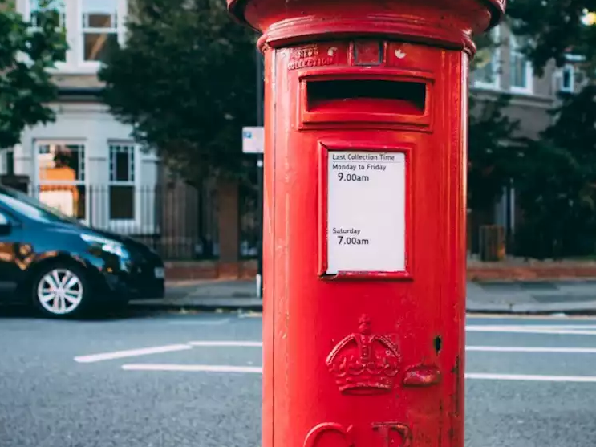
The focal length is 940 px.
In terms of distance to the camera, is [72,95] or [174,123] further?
[72,95]

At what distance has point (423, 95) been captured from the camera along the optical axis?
251 cm

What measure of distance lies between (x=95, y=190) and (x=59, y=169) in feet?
11.9

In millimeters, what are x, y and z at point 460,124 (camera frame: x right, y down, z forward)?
(448, -273, 2570)

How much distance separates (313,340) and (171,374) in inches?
185

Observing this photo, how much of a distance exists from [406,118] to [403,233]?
30cm

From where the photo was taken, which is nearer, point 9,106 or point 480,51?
point 9,106

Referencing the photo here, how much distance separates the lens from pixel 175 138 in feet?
52.9

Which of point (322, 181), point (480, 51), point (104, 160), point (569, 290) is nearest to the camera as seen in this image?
point (322, 181)

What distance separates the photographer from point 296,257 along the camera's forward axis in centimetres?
252

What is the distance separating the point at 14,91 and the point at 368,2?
1336cm

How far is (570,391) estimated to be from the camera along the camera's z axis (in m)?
6.36

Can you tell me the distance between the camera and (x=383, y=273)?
2.45m

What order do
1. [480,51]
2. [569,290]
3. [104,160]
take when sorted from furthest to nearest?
1. [104,160]
2. [480,51]
3. [569,290]

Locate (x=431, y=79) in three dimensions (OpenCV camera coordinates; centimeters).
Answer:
(36, -38, 248)

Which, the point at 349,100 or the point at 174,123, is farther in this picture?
the point at 174,123

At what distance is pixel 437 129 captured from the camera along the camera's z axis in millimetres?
2497

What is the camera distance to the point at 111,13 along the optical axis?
892 inches

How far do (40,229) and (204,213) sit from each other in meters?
7.64

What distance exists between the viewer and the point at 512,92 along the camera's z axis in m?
25.3

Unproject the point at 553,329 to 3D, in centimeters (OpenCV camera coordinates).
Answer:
(271, 113, 978)

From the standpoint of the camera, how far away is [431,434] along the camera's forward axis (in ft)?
8.28

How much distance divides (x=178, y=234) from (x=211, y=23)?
4.36 metres
